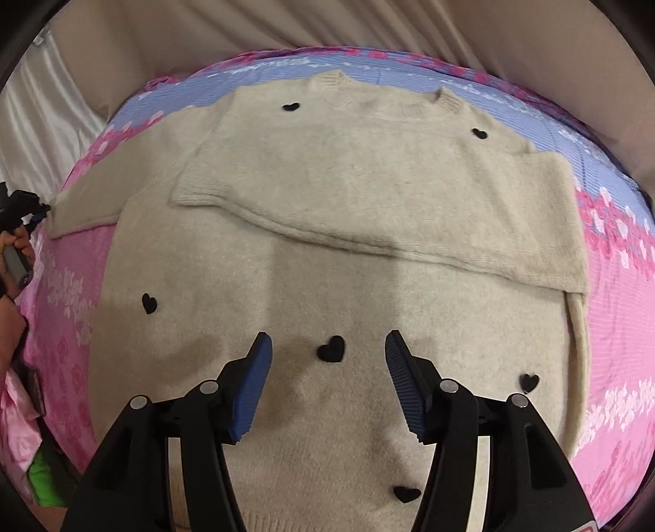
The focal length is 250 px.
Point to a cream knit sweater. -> (328, 254)
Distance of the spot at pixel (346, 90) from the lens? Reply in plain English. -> The camera sees the spot at pixel (346, 90) at a depth of 257 mm.
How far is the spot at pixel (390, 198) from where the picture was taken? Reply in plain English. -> The spot at pixel (390, 198) has a depth from the camera of 201 mm.
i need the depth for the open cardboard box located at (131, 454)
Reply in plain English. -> This photo doesn't show any open cardboard box.
